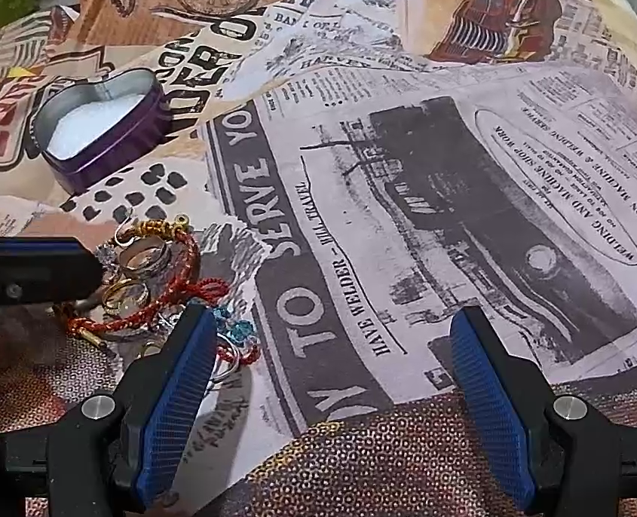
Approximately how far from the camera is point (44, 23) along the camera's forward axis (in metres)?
0.861

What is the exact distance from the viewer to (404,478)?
0.111 m

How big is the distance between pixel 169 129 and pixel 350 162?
0.505 feet

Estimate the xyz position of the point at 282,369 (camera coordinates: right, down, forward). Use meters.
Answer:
(-0.011, 0.034, 0.140)

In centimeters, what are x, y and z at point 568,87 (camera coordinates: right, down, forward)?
(16.9, -11.1, 26.6)

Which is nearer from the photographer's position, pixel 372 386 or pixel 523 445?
pixel 523 445

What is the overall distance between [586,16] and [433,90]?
318 millimetres

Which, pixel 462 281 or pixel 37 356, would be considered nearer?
pixel 37 356

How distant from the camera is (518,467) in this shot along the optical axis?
0.221 feet

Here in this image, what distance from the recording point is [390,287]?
171mm

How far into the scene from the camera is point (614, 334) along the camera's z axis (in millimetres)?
146

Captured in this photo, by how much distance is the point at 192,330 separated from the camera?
0.345 ft

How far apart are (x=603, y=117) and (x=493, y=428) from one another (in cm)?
24.2

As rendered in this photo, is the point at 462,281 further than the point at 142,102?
No

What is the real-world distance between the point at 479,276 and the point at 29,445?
0.161 m

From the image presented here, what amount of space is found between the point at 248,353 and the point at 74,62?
54.6cm

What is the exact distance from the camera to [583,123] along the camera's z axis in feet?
0.779

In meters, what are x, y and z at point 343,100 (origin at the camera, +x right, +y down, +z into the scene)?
(0.014, -0.087, 0.247)

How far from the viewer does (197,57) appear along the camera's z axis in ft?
1.167

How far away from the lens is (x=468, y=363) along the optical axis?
107 millimetres

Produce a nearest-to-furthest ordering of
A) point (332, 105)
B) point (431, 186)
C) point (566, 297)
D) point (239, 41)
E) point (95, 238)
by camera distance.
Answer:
point (566, 297) → point (95, 238) → point (431, 186) → point (332, 105) → point (239, 41)

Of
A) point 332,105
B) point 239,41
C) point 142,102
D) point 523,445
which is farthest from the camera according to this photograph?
point 239,41

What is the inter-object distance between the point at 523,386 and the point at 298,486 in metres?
0.059
